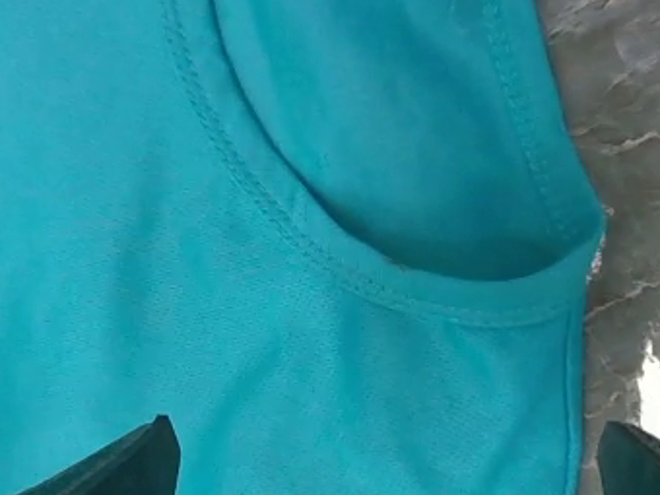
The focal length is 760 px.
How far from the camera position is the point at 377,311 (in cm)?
20.8

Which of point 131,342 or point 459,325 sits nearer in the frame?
point 459,325

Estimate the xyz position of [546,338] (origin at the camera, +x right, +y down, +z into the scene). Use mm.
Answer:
(58, 24, 197)

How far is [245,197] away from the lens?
0.21 meters

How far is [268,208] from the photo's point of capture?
0.21 meters

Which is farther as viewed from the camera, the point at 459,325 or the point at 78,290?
the point at 78,290

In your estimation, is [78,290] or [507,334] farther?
[78,290]

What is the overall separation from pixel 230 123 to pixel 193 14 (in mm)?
30

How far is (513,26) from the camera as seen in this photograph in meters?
0.19

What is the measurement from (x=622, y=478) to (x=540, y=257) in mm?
79

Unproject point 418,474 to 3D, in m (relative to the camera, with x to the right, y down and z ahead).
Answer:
(0.025, 0.064, 0.209)

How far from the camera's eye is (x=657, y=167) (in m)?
0.19

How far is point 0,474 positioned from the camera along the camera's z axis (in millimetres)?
242

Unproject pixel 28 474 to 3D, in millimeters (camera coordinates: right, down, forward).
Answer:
(-95, 71, 240)

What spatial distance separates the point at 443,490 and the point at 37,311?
0.432 ft

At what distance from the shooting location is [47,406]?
0.773 ft

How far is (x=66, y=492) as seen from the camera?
0.349 feet

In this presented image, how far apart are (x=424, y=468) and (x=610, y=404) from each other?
55mm

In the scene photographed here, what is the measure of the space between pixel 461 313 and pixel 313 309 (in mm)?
41

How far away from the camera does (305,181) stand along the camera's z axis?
8.25 inches

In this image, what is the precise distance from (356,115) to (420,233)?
3.5 centimetres
